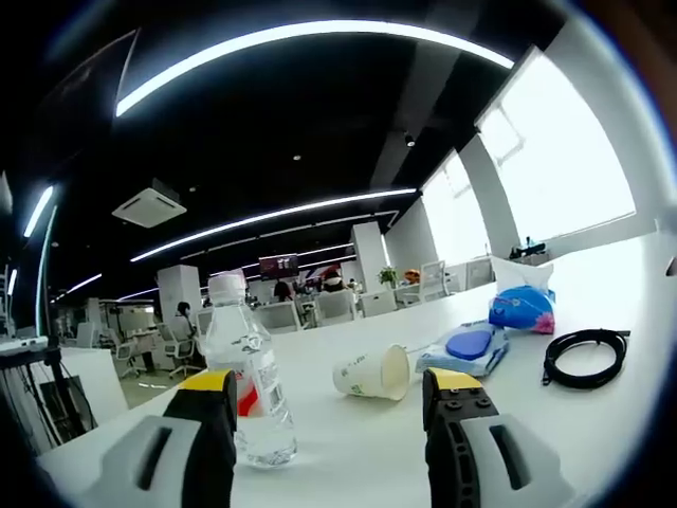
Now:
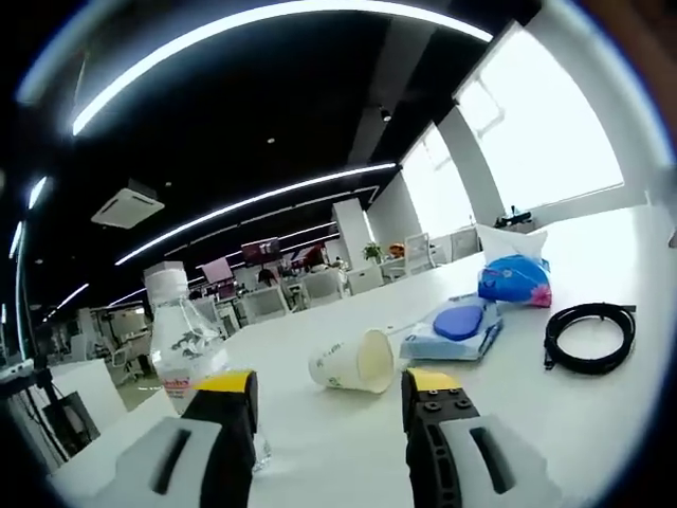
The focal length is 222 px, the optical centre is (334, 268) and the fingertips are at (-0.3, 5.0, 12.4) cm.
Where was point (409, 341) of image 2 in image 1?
[425, 358]
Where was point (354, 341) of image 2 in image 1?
[378, 353]
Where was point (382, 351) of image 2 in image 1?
[401, 365]
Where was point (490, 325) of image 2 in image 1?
[497, 348]
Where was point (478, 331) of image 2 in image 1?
[486, 352]
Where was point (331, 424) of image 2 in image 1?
[352, 427]
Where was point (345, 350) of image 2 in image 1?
[369, 361]
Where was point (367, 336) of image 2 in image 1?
[390, 350]
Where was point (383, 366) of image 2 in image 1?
[401, 378]
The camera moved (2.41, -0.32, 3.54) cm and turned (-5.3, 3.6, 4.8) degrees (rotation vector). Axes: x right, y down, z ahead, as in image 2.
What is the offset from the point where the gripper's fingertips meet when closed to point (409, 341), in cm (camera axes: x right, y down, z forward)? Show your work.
Same point in image 1: (425, 358)
Lens distortion: too large to triangulate
Estimated depth ~ 26.5 cm
Right of the camera ~ 9.7 cm
Down from the camera ~ 9.4 cm
Offset = (right, down, depth) - fingertips = (9.7, 9.4, 26.5) - (-0.3, 5.0, 12.4) = (10.0, 4.4, 14.1) cm
If I closed now, would that point be between the fingertips? no
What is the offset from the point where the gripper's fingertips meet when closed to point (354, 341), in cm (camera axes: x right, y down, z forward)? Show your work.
Same point in image 1: (378, 353)
Lens distortion: too large to triangulate
Estimated depth ~ 23.2 cm
Right of the camera ~ 2.2 cm
Down from the camera ~ 7.9 cm
Offset = (right, down, depth) - fingertips = (2.2, 7.9, 23.2) - (-0.3, 5.0, 12.4) = (2.5, 2.9, 10.8) cm
If I closed now, would that point be between the fingertips? no
